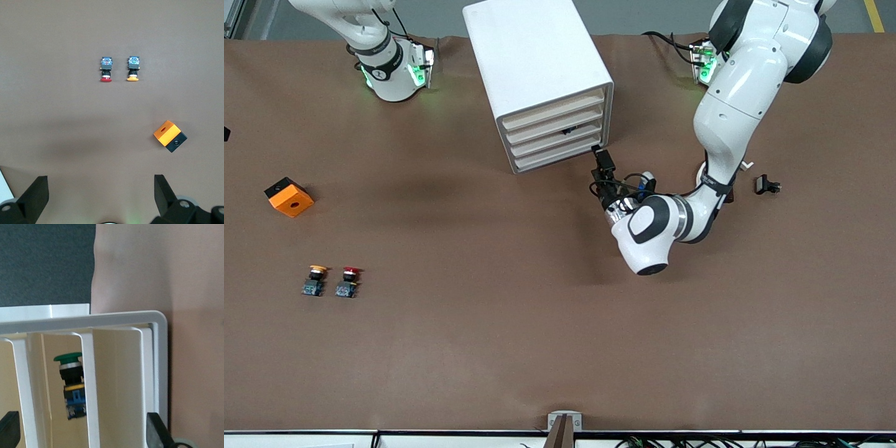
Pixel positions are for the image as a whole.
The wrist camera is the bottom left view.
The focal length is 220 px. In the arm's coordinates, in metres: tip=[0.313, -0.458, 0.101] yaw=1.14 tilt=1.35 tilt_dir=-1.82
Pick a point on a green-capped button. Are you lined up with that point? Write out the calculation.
Green-capped button: pixel (71, 386)
Going straight down, the gripper lands at: (206, 404)
Offset right in the picture ~ -0.091 m
Offset up in the picture ~ -0.012 m, after correcting for the viewing angle (in raw pixels, the point is above the landing spot)
Picture right, in the arm's axes = (cos(yaw), sin(yaw)) = (cos(1.14), sin(1.14)) = (0.418, 0.909)
Picture up, in the arm's axes = (-sin(yaw), cos(yaw)) = (-0.909, 0.418)
Move = offset right * picture right + offset up * picture up = -0.091 * (0.418, 0.909) + (-0.012) * (-0.909, 0.418) = (-0.027, -0.088) m
Goal = tip + move = (0.313, -0.458) + (-0.027, -0.088) = (0.286, -0.546) m
Distance to move = sqrt((-0.027)**2 + (-0.088)**2) = 0.092 m
Lined up (within 0.02 m)? 0.092 >= 0.02, so no
